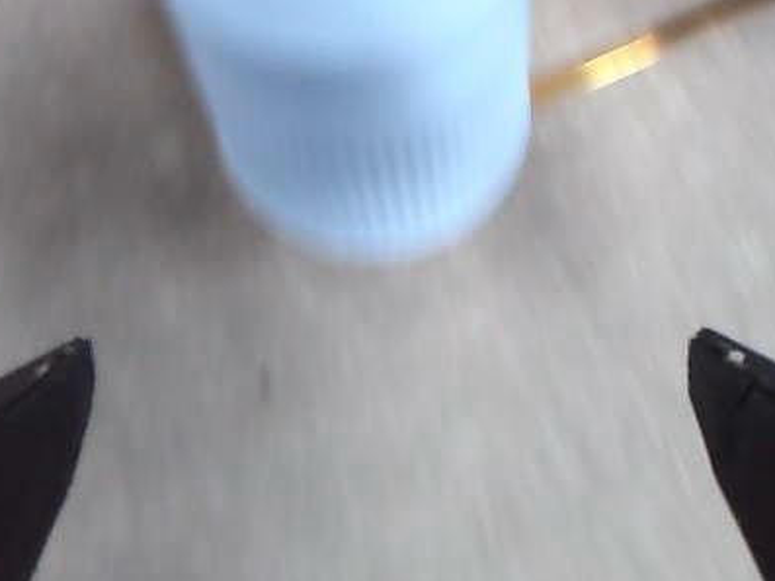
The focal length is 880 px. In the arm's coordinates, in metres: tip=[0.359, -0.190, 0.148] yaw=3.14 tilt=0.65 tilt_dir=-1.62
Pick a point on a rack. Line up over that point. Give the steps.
Rack: pixel (615, 67)
Spot straight below the gripper: (380, 408)
Offset right in the picture: about 0.077 m
Offset up in the picture: about 0.107 m
Picture right, in the arm's axes = (cos(yaw), sin(yaw)) = (cos(3.14), sin(3.14)) = (-1.000, 0.002)
Picture up, in the arm's axes = (-sin(yaw), cos(yaw)) = (-0.002, -1.000)
Move = offset right * picture right + offset up * picture up = 0.077 * (-1.000, 0.002) + 0.107 * (-0.002, -1.000) = (-0.077, -0.107) m
Target = tip + move = (0.359, -0.190) + (-0.077, -0.107) = (0.282, -0.297) m
Length of the move = sqrt((-0.077)^2 + (-0.107)^2) = 0.132 m
Lined up before the move (within 0.02 m)? 0.132 >= 0.02, so no
